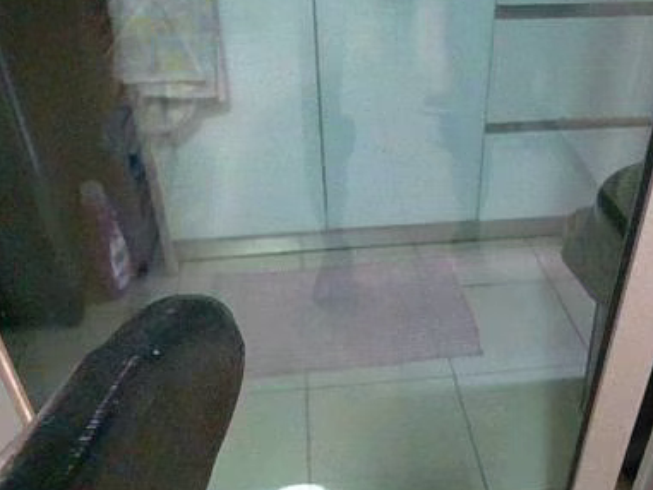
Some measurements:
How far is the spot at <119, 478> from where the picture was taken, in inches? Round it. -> roughly 3in
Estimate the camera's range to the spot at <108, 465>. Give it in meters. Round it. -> roughly 0.07m
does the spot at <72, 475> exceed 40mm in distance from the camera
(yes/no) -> yes
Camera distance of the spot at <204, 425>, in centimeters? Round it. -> roughly 9cm
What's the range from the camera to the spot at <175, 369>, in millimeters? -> roughly 80mm
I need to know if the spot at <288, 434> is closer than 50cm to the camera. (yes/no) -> no
